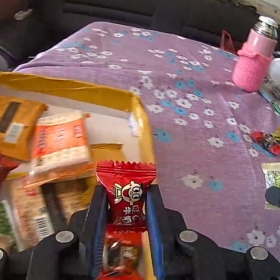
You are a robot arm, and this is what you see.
Guess how far pixel column 134, row 147 is from the lens. In inches, please.
11.9
Guess how far pixel column 50, row 214 is from the lens. In inches, please.
7.4
Guess how far the lime packet located at column 274, row 178 is from the lens. In inches, please.
9.1
Guess how far pixel column 202, row 44 is from the lens. In inches, please.
26.9
Guess how far the dark sofa located at column 137, row 0 is from the lens. In inches, please.
52.3
Guess how far the red candy packet located at column 126, row 191 is from the lens. In inches, please.
4.5
Quick one: depth of pixel column 157, row 74? In inches, please.
16.7
Check: pixel column 205, row 260 nearer than 5 in to camera? Reply YES or NO.
YES
